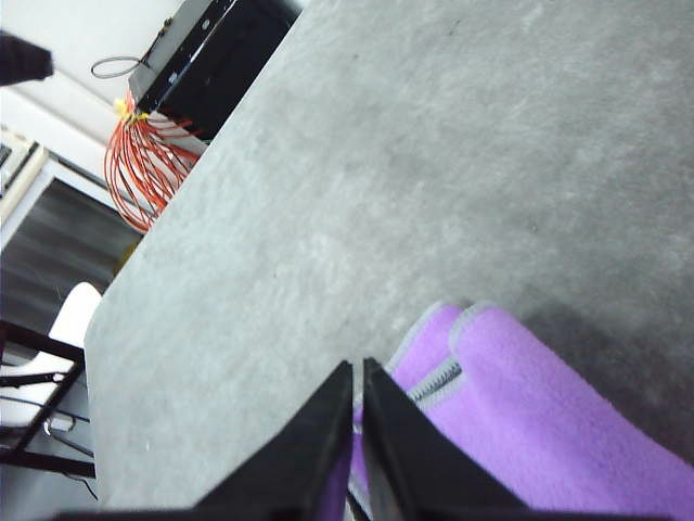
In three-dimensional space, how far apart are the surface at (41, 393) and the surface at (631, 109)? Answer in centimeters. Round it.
Roughly 153 centimeters in a straight line.
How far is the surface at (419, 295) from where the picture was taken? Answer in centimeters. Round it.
The camera is 29 centimeters from the surface at (419, 295).
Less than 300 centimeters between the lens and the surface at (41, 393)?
yes
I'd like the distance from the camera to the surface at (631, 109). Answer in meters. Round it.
0.25 meters from the camera.
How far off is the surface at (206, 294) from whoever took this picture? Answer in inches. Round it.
Maybe 19 inches.
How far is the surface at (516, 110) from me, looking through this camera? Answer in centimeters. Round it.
Around 31 centimeters.
